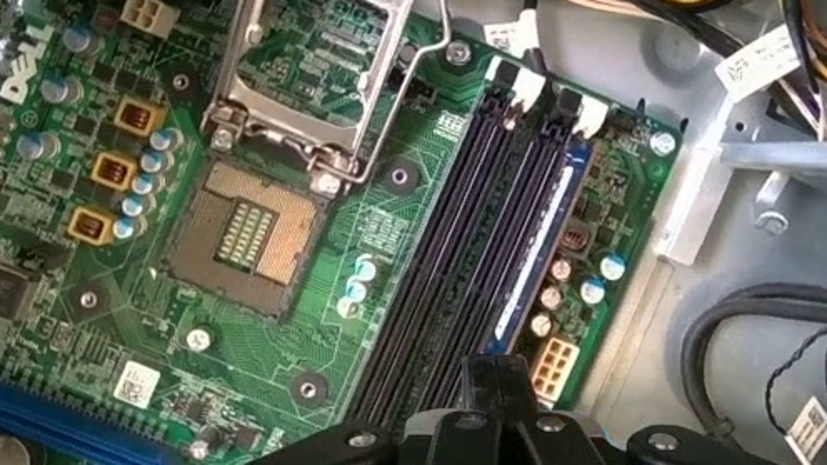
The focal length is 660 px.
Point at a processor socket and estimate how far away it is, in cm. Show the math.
Location: (250, 240)
Endpoints: (186, 213), (305, 261)
Size in the image = √((305 − 186)² + (261 − 213)²) = 128 px
Physical size ≈ 4.0 cm
Depth = focal length × physical size / size in the image = 660 × 4.0 / 128 = 20.6 cm
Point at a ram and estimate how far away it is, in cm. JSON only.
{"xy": [561, 202], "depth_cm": 19.6}
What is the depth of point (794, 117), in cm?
21.4
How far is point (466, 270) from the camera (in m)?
0.21
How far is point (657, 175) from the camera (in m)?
0.22
